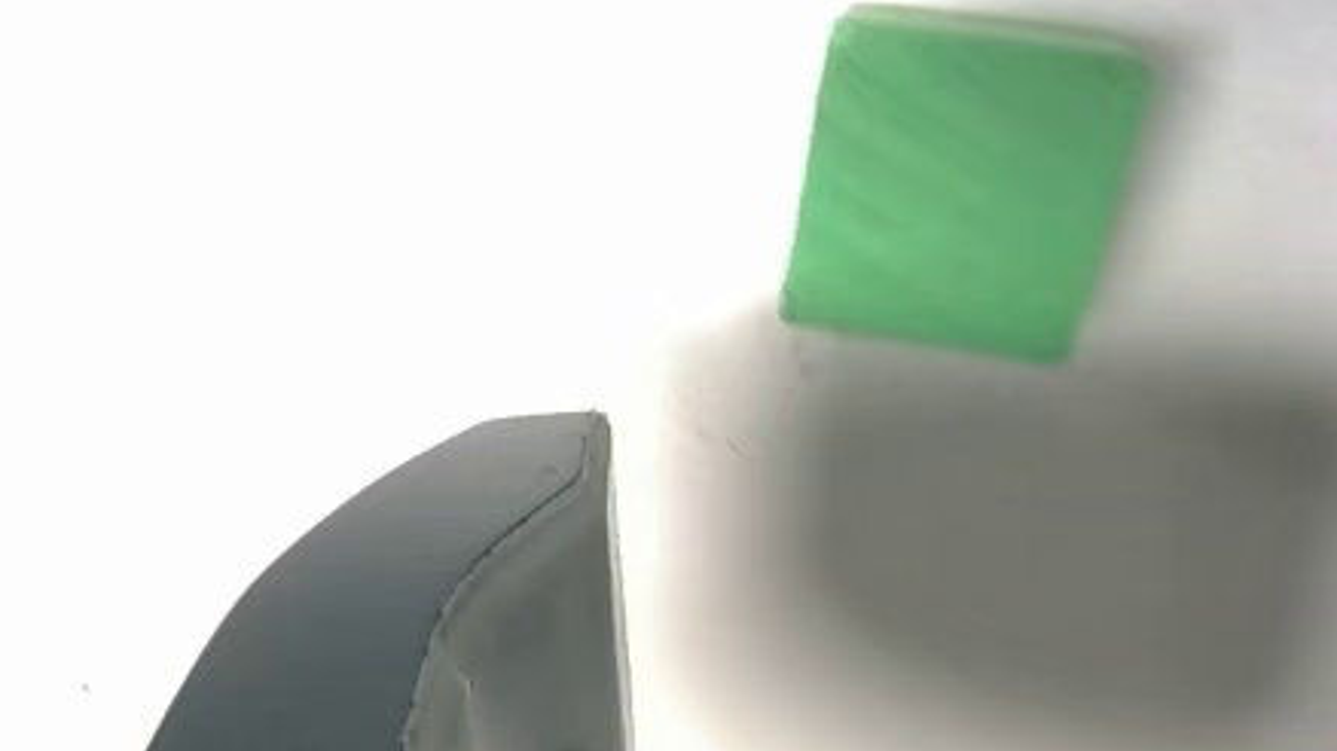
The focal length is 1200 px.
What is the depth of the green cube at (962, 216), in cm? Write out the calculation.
True size ~ 4.8 cm
Opposite edges: (940, 342), (997, 23)
Apparent size = sqrt((997 - 940)**2 + (342 - 23)**2) = 324 px
Depth = focal length * true size / apparent size = 1200 * 4.8 / 324 = 17.8 cm
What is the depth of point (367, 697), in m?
0.083
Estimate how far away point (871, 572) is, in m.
0.226
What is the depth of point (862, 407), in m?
0.211
